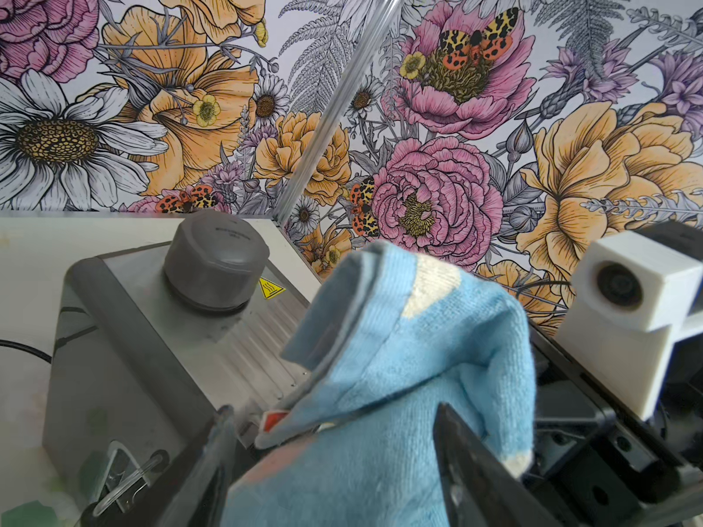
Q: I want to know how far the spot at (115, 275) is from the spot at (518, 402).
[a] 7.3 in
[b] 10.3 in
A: b
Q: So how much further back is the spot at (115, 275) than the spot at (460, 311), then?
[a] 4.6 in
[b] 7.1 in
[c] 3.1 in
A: c
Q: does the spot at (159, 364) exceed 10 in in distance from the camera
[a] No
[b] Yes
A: a
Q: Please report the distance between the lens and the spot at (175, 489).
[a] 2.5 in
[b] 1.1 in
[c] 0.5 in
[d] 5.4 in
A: a
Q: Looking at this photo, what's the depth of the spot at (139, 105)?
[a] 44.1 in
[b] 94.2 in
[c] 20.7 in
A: c
